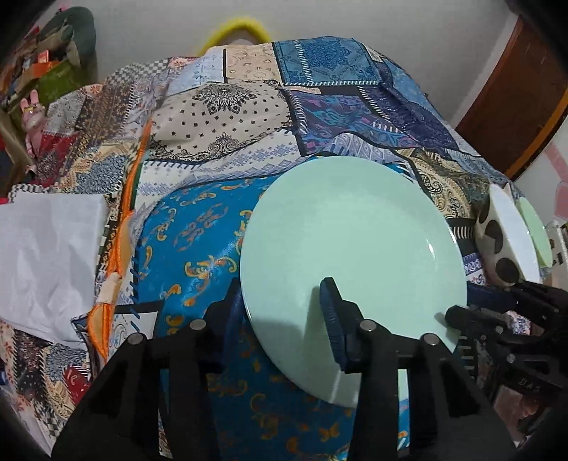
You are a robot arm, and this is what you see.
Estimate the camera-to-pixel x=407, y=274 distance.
5.5in.
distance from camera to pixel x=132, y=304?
4.8in.
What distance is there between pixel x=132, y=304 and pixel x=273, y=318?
4.2in.
